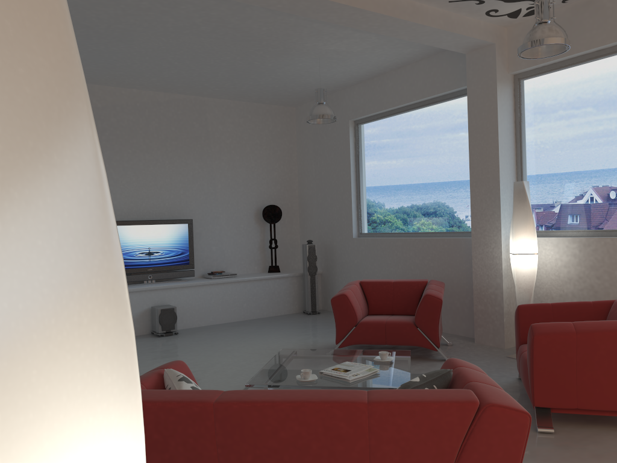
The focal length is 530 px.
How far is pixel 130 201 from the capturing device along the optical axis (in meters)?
7.80

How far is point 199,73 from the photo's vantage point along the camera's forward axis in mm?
7193

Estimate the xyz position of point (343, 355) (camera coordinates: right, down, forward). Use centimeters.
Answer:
(30, 105, 455)

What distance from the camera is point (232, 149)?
874 centimetres

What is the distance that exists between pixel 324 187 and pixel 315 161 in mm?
499

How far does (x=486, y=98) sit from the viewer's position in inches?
231

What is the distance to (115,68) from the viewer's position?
6.83 m

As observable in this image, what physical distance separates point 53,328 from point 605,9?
5845 millimetres

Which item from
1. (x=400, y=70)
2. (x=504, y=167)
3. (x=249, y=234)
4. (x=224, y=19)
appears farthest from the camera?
(x=249, y=234)

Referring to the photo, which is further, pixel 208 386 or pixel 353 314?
pixel 353 314

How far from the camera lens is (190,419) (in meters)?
2.08

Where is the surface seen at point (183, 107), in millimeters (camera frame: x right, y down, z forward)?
(-1936, -1917, 8274)

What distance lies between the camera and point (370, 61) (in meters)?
6.89

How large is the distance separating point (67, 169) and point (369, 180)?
7.66 m

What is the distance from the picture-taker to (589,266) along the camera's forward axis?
204 inches

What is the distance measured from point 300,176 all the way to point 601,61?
519cm

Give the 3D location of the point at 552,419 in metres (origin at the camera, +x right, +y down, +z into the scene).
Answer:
(1.70, 1.31, 3.71)

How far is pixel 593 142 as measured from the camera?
5253mm

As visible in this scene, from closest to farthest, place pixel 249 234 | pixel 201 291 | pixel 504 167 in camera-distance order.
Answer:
pixel 504 167 < pixel 201 291 < pixel 249 234

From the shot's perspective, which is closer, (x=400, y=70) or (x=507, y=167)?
(x=507, y=167)

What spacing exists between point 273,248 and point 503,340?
4210mm

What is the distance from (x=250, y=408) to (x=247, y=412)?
2 cm
